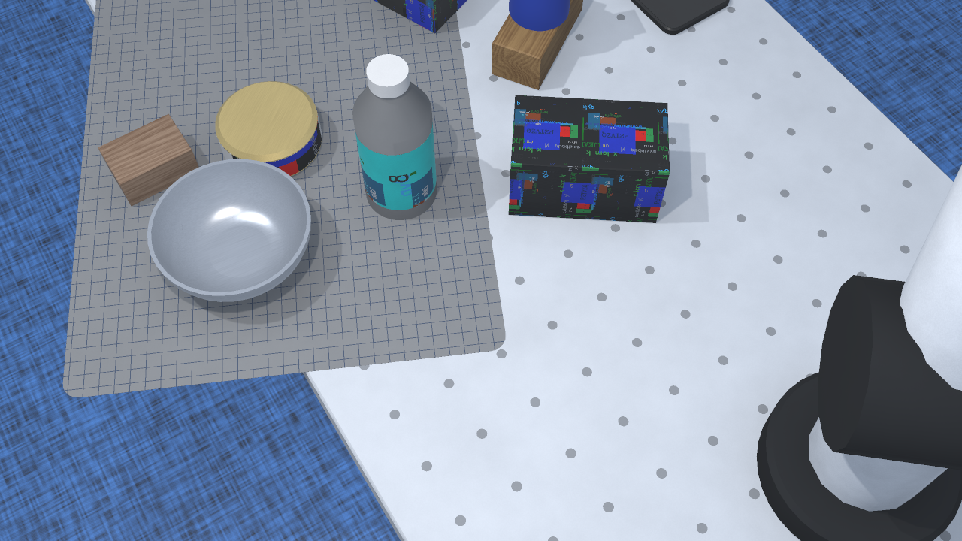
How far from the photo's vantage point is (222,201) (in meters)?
0.832

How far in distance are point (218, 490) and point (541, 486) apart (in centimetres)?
95.9

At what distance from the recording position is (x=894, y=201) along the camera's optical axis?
2.787ft

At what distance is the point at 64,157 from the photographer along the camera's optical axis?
1.871m

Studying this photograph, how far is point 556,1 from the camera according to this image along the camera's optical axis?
86.1 cm

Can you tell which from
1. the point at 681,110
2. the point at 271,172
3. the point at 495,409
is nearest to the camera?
the point at 495,409

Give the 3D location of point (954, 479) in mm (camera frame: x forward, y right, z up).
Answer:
(694, 321, -142)

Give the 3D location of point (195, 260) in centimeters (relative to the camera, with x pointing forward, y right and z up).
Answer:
(81.3, -22.7, 0.8)

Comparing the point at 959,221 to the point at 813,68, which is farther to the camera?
the point at 813,68

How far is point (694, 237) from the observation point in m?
0.832

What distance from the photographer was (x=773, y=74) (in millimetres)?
918

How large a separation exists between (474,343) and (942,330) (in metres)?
0.355

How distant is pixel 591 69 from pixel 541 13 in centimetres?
7.9

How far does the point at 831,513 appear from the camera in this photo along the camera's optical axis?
68.2 centimetres

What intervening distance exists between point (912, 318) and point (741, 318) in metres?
0.255

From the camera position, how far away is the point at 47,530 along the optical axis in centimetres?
152.7

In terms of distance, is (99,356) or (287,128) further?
(287,128)

